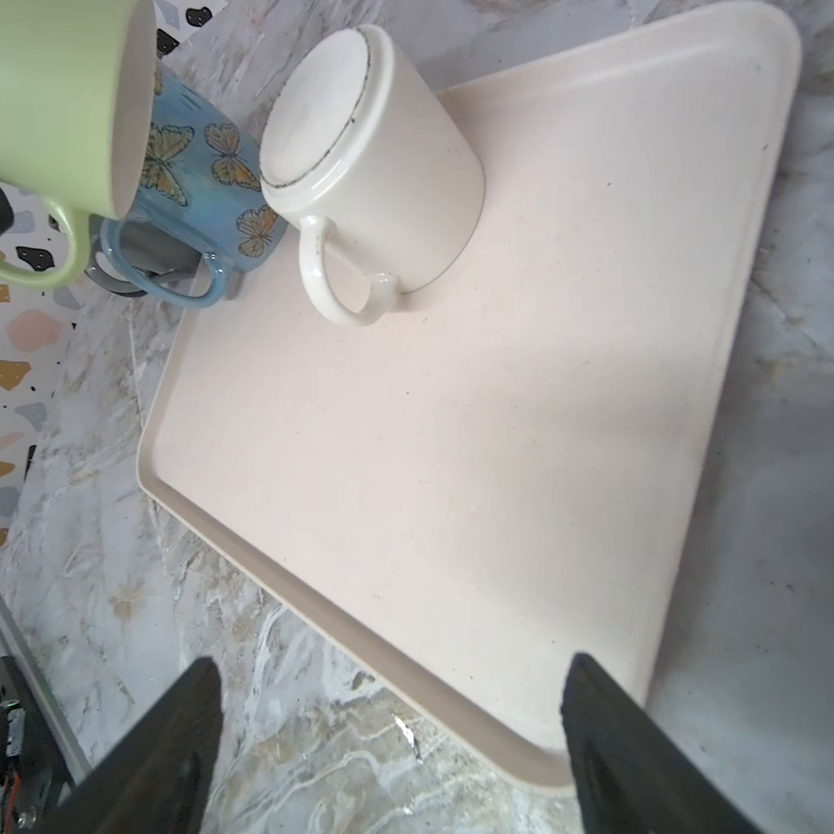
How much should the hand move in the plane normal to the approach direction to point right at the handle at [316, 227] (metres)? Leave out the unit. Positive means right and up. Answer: [-0.03, 0.07]
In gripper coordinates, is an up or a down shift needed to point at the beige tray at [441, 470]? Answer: down
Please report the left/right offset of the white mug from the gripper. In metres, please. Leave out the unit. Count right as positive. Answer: -0.01
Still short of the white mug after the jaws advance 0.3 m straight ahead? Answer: no
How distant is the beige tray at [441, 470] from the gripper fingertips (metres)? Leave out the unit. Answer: 0.12
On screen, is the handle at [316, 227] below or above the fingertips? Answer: above
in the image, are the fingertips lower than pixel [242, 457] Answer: yes
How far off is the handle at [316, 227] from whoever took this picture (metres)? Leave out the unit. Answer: 0.20
